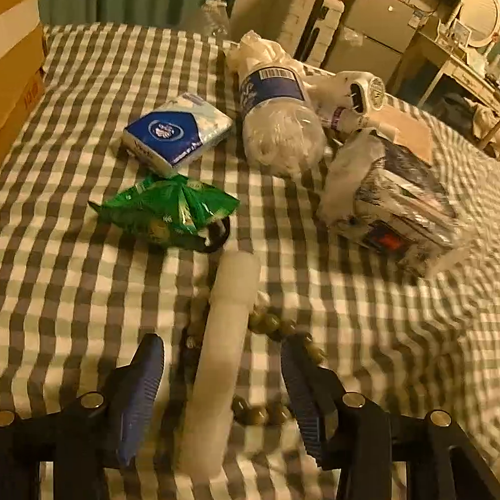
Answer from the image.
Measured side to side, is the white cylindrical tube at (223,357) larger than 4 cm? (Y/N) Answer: N
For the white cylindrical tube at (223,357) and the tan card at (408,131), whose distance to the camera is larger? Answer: The tan card is further.
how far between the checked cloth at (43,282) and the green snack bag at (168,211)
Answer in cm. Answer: ~8.4 cm
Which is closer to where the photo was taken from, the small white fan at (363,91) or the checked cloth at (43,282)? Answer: The checked cloth is nearer the lens.
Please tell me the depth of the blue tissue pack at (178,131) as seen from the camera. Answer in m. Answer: I'd say 0.205 m.
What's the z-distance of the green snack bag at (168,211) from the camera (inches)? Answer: It's 6.3 in away.
